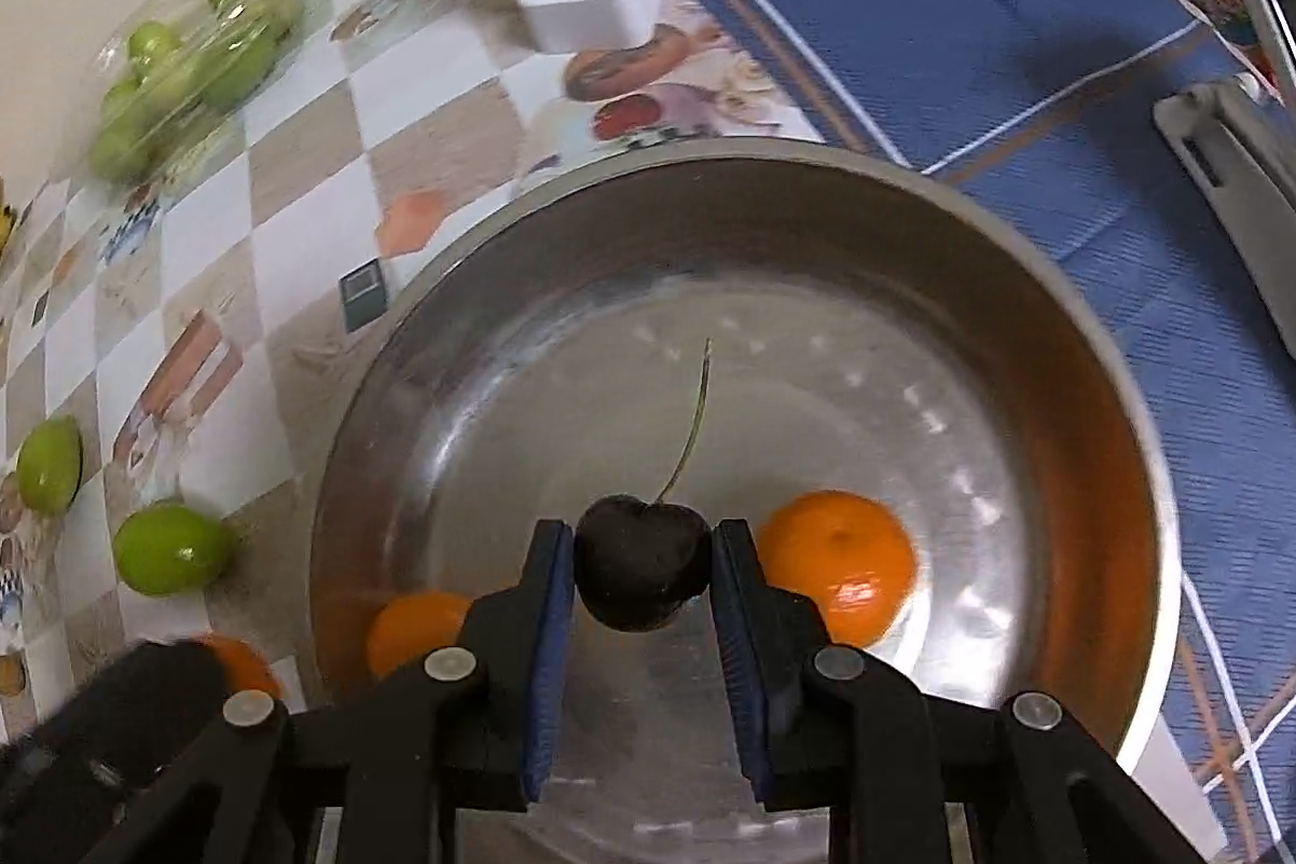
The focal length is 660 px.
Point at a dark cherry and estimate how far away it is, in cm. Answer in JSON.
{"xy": [640, 568], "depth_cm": 11.8}
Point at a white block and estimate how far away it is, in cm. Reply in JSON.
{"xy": [593, 14], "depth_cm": 22.7}
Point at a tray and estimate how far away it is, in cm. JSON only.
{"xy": [854, 320], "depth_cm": 18.2}
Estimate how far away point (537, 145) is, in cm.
23.4
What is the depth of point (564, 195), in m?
0.183
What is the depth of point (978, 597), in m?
0.152
